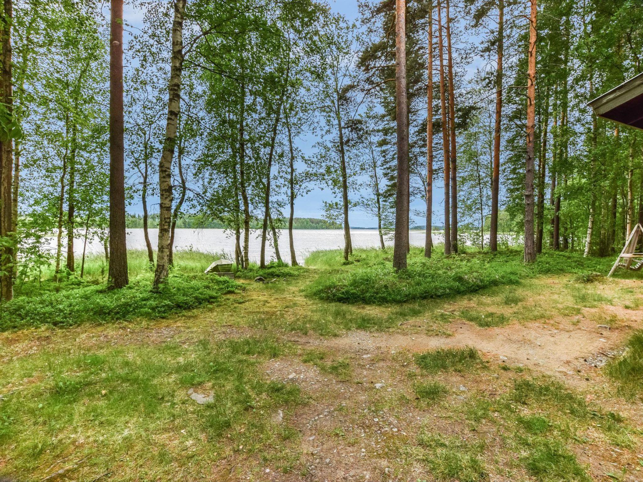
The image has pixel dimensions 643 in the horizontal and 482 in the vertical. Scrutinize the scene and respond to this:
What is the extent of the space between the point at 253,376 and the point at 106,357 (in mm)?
2324

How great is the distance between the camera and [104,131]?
390 inches

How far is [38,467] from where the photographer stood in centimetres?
201

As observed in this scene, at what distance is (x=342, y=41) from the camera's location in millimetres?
14461

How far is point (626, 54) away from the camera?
33.6ft

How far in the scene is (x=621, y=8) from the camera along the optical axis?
9367mm

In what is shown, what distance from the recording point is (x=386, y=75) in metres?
13.5

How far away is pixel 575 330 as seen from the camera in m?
4.71

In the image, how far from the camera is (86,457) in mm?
2107

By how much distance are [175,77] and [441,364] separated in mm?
9395

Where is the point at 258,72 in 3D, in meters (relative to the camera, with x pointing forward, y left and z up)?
(11.32, 2.73, 7.35)

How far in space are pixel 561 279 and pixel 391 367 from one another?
8.61 m

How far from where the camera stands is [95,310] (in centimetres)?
579

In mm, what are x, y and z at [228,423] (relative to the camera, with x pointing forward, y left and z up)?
(2537, 909, -1782)

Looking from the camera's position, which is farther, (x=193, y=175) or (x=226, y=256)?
(x=226, y=256)

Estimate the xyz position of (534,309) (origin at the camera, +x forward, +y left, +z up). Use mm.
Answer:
(5926, -4864, -1557)

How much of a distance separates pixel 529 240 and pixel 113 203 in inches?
595

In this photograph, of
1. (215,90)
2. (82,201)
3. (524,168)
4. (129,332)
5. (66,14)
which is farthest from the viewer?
(524,168)

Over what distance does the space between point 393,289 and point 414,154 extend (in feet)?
43.8

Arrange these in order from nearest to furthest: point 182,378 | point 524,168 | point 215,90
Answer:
point 182,378
point 215,90
point 524,168

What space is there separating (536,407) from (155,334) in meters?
5.94

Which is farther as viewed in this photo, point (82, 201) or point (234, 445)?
point (82, 201)
